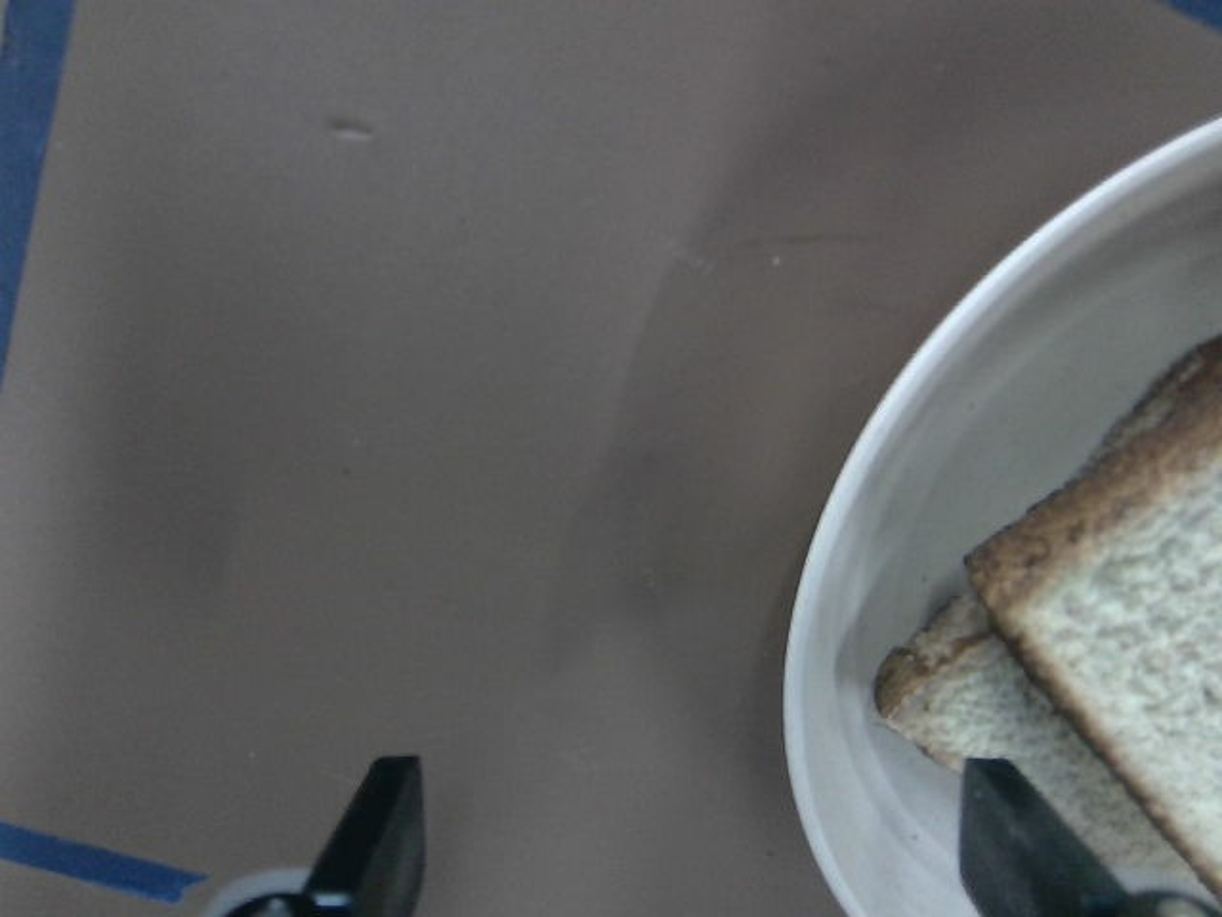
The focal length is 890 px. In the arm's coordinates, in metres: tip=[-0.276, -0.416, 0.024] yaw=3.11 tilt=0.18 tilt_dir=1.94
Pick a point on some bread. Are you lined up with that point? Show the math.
Bread: at (1100, 587)
Spot straight below the gripper: (668, 706)
Gap right in the picture ≈ 0.066 m
Gap up in the picture ≈ 0.040 m
Picture right, in the arm's axes = (cos(yaw), sin(yaw)) = (cos(3.11), sin(3.11)) = (-1.000, 0.032)
Picture up, in the arm's axes = (-sin(yaw), cos(yaw)) = (-0.032, -1.000)
Move = gap right * picture right + gap up * picture up = 0.066 * (-1.000, 0.032) + 0.040 * (-0.032, -1.000) = (-0.067, -0.038) m
Goal = tip + move = (-0.276, -0.416) + (-0.067, -0.038) = (-0.343, -0.454) m
Length of the move = sqrt((-0.067)^2 + (-0.038)^2) = 0.077 m
Lined up (within 0.02 m)? 0.077 >= 0.02, so no
